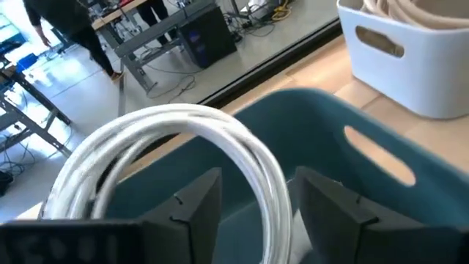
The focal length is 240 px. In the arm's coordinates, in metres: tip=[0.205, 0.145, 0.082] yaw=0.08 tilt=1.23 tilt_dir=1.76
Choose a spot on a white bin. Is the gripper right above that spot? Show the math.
White bin: pixel (419, 74)
Going straight down, the gripper lands at: (265, 195)
Offset right in the picture ≈ 0.134 m
Offset up in the picture ≈ 0.113 m
Picture right, in the arm's axes = (cos(yaw), sin(yaw)) = (cos(0.08), sin(0.08)) = (0.997, 0.080)
Picture up, in the arm's axes = (-sin(yaw), cos(yaw)) = (-0.080, 0.997)
Move = offset right · picture right + offset up · picture up = 0.134 · (0.997, 0.080) + 0.113 · (-0.080, 0.997) = (0.125, 0.123) m
Goal = tip + move = (0.205, 0.145) + (0.125, 0.123) = (0.330, 0.268) m
Distance to move = √(0.125² + 0.123²) = 0.175 m
Lined up (within 0.02 m)? 0.175 ≥ 0.02, so no
